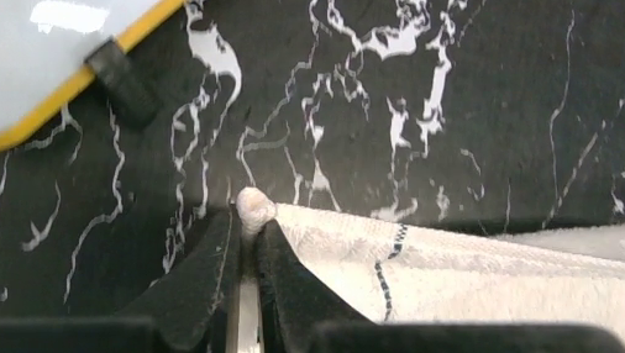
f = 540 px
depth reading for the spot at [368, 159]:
9.3 inches
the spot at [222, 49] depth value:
8.8 inches
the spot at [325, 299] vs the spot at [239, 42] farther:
The spot at [239, 42]
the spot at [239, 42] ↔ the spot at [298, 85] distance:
1.2 inches
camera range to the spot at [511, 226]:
9.8 inches
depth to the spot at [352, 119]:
9.3 inches
